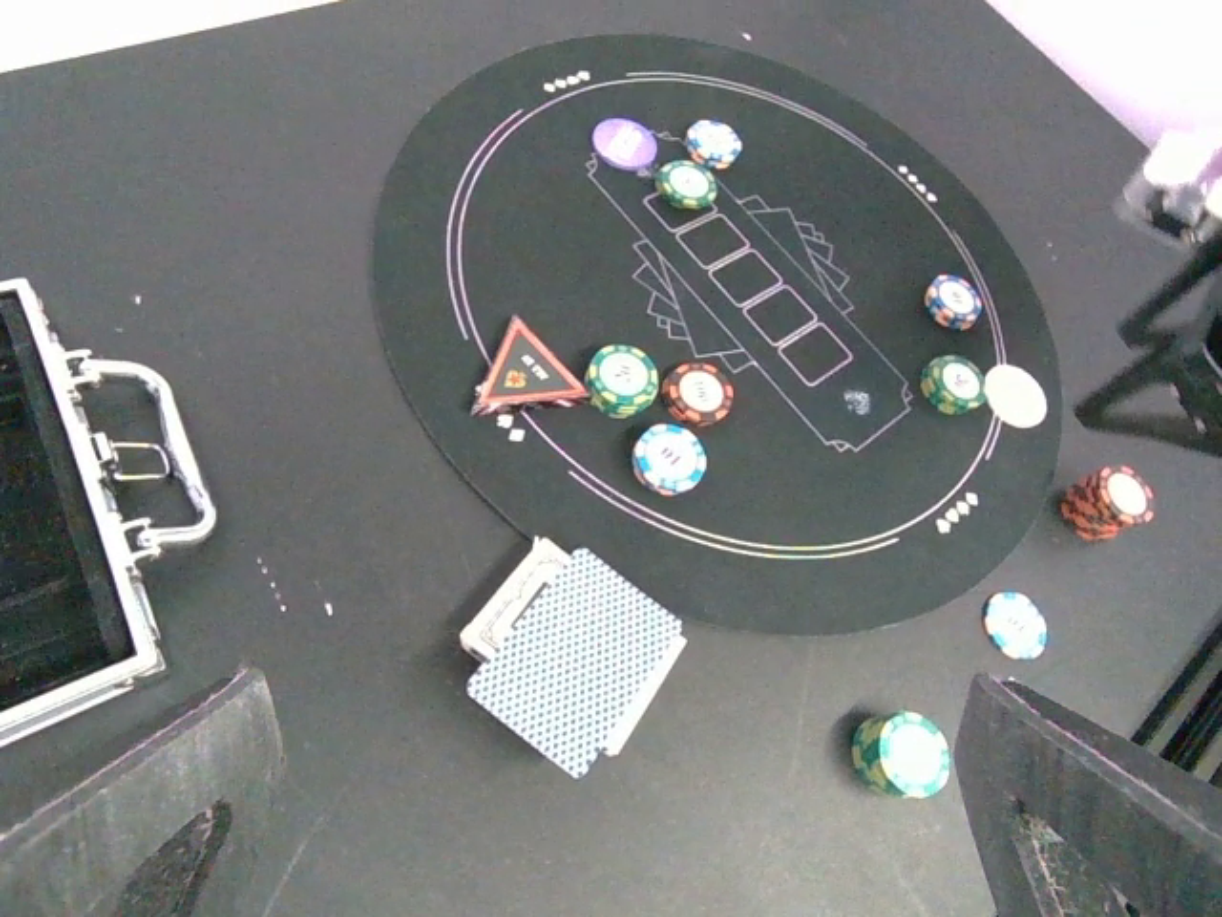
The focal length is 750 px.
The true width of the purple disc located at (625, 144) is 48 millimetres.
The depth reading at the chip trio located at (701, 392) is 448 millimetres.
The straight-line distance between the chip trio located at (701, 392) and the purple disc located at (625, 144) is 210 millimetres.
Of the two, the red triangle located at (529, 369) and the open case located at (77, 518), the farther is the red triangle.
